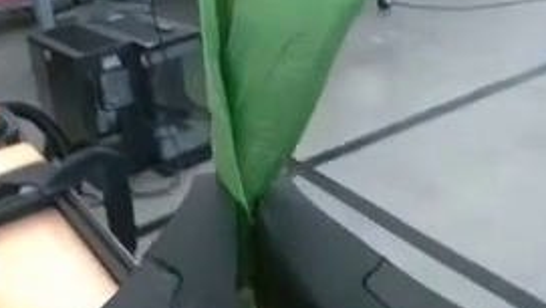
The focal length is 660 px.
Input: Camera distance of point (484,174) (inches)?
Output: ~96.8 inches
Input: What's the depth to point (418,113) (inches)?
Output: ~113.4 inches
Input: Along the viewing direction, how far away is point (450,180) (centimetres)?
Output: ~242.7 centimetres
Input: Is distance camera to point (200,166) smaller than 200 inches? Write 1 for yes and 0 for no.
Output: 1
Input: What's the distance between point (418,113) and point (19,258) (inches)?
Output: ~95.4 inches
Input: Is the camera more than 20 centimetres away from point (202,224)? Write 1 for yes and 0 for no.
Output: 0
